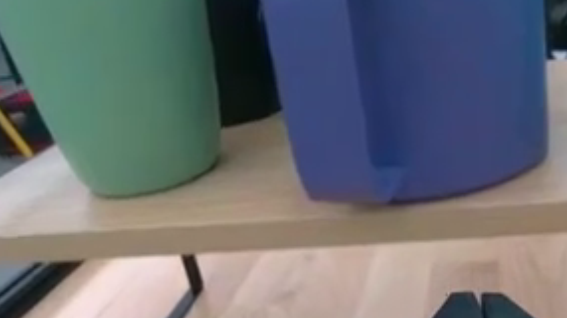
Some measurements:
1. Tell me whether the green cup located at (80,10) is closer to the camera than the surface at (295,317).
yes
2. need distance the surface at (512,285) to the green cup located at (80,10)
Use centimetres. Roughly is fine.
30 cm
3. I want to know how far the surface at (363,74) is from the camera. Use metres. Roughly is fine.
0.17 m
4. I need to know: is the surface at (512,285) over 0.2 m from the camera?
yes
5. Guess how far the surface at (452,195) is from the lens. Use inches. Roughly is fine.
8 in
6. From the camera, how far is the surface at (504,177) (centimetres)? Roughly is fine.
21 cm
